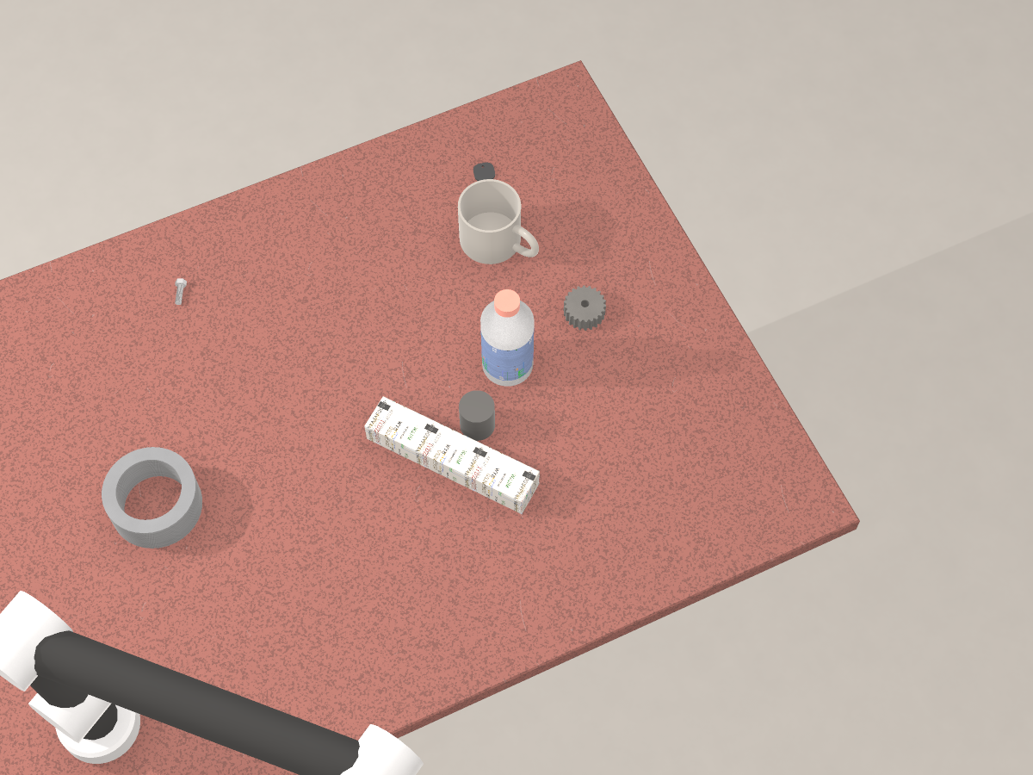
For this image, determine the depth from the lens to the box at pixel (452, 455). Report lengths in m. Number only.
1.93
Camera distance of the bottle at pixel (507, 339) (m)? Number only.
1.92
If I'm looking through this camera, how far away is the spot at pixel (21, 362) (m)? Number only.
2.03
